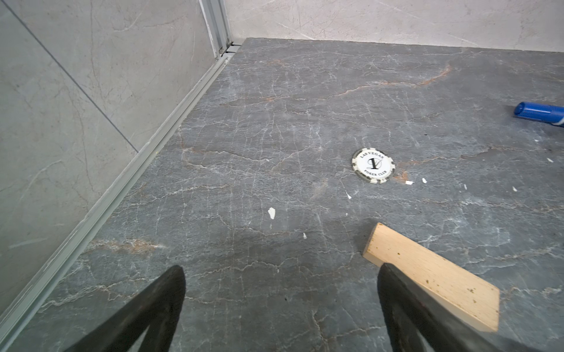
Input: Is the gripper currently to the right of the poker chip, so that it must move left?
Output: No
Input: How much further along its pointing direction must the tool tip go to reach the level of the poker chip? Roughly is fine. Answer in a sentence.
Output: The approach-axis offset between the TCP and the poker chip is 4 inches.
